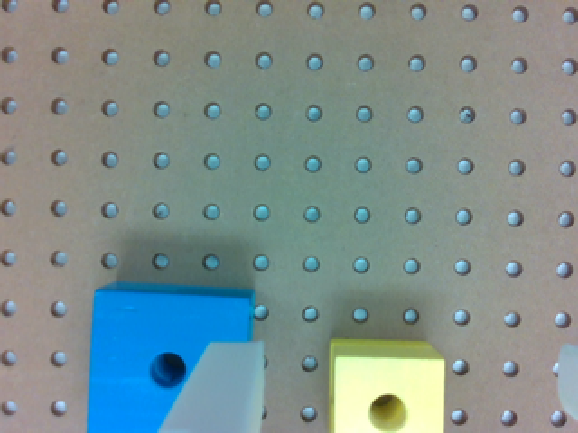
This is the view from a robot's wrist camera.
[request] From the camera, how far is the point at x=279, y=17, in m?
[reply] Depth: 0.27 m.
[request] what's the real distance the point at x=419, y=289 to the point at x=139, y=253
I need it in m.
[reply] Best guess: 0.14 m.
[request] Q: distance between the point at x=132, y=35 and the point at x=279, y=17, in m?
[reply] The distance is about 0.07 m.
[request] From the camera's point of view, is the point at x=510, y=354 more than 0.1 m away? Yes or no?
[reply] Yes.
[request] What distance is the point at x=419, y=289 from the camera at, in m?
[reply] It's roughly 0.27 m from the lens.
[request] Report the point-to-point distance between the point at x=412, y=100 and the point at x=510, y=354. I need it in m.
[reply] That's roughly 0.13 m.
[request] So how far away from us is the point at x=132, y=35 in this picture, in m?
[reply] 0.27 m or so.
